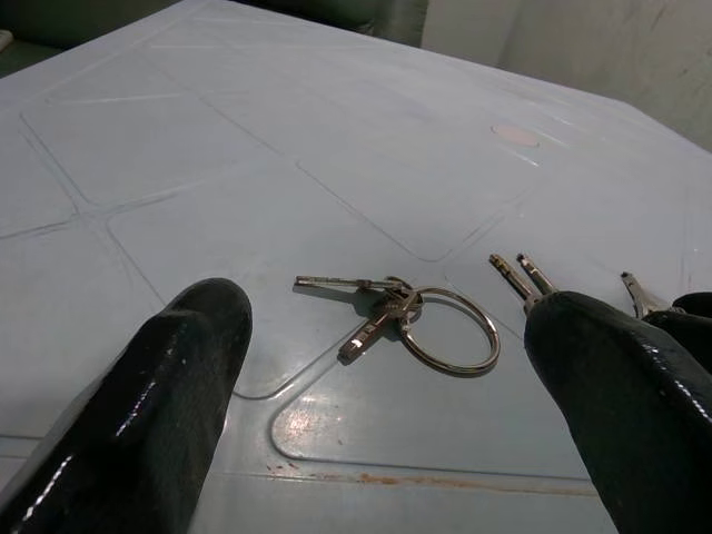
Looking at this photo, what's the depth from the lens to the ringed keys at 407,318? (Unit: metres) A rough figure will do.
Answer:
Somewhere near 0.17m.
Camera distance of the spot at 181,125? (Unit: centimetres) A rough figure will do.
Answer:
Depth: 27cm.
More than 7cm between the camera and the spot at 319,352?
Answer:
Yes
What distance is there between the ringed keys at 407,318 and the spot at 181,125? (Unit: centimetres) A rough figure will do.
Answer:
My estimate is 19cm.
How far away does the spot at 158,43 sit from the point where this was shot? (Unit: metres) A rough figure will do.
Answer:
Roughly 0.41m.
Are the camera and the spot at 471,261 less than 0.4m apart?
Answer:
Yes
